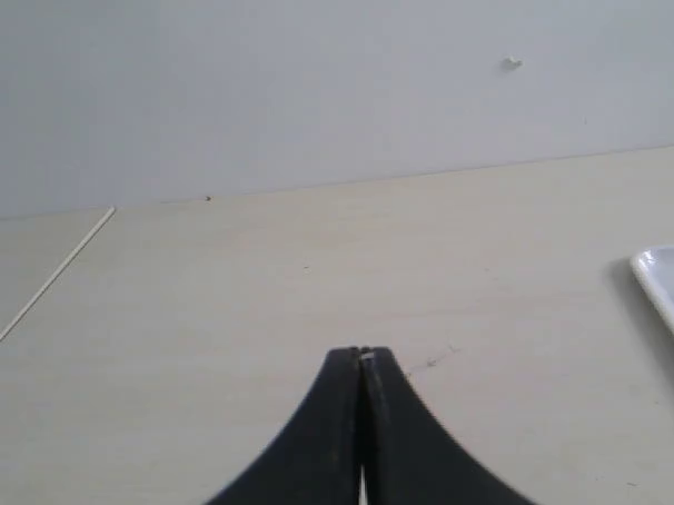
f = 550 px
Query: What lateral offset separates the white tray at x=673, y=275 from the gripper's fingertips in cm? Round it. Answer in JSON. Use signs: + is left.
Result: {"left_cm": -25}
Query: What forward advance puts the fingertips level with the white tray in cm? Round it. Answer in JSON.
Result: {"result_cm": 30}
